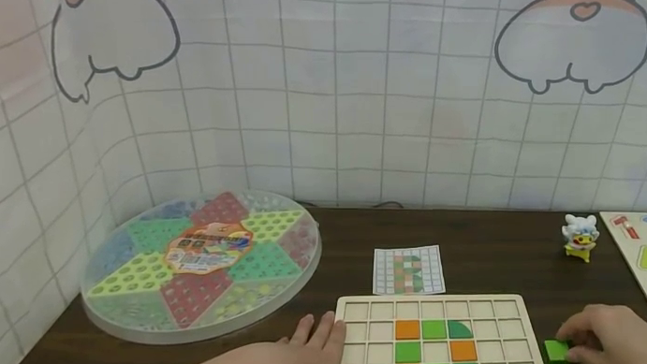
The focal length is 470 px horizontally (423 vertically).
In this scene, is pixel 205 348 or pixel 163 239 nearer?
pixel 205 348

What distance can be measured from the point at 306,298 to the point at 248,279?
7.7 cm

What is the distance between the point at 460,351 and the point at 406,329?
2.58 inches

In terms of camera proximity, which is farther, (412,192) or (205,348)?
(412,192)

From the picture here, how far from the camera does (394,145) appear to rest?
706 mm

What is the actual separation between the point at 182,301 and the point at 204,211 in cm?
17.9

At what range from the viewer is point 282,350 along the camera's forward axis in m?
0.439

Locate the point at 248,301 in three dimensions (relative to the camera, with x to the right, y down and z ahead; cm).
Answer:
(-8.3, 15.2, 60.2)

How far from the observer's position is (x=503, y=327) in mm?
525

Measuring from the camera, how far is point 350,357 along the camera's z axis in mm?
525

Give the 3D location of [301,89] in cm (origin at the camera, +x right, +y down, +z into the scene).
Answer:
(-3.1, -14.4, 66.7)

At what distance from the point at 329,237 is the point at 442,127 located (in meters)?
0.242

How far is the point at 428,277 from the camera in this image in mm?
614

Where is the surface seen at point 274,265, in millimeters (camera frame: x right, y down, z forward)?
(-58, 117, 647)

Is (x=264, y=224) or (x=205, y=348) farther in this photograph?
(x=264, y=224)

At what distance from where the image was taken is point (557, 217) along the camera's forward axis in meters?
0.707

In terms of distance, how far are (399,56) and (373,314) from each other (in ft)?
1.191

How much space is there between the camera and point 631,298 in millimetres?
544

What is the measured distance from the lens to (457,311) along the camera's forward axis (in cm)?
55.4

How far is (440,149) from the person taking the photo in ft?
2.268

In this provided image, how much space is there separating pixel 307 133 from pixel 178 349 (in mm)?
333
